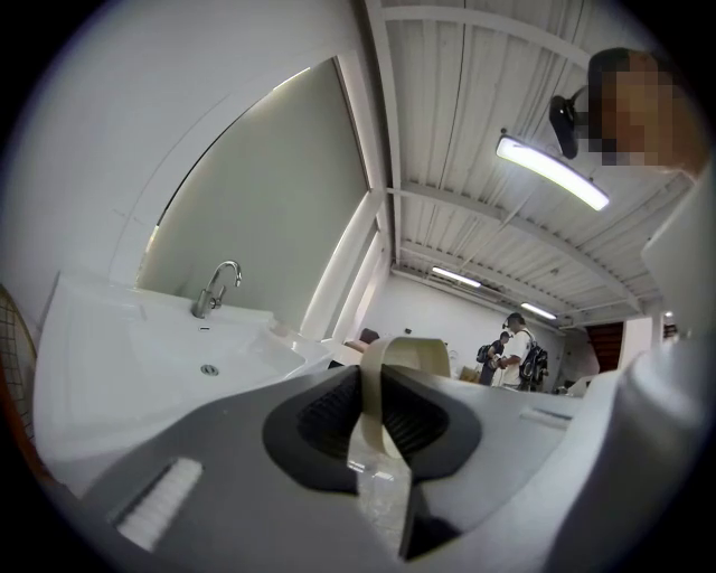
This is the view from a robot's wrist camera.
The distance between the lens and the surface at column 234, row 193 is 64 cm.
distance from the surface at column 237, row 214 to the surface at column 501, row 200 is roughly 264 cm
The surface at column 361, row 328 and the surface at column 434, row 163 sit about 332 cm from each other.
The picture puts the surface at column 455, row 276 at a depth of 352 cm.
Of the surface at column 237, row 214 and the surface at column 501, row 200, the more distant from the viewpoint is the surface at column 501, row 200.
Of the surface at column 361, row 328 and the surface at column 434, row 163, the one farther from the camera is the surface at column 361, row 328.
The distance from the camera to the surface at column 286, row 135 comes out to 75 cm.
